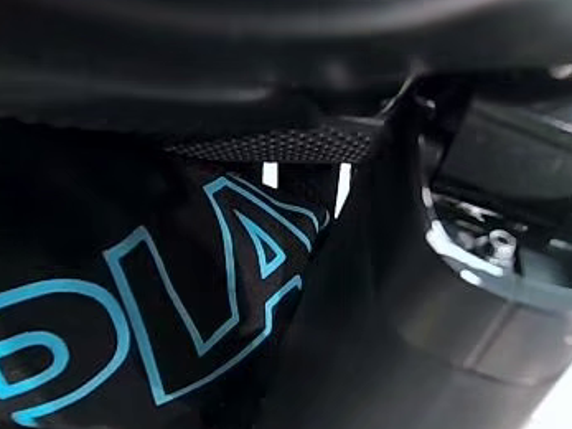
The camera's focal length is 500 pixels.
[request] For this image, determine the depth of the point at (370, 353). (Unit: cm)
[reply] 7.4 cm.
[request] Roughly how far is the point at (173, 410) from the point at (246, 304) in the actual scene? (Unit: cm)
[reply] 2.2 cm.
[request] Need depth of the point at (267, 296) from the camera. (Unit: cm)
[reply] 9.3 cm.
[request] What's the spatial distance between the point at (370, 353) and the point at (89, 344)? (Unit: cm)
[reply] 4.2 cm.
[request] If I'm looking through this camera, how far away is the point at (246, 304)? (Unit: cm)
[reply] 9.0 cm.
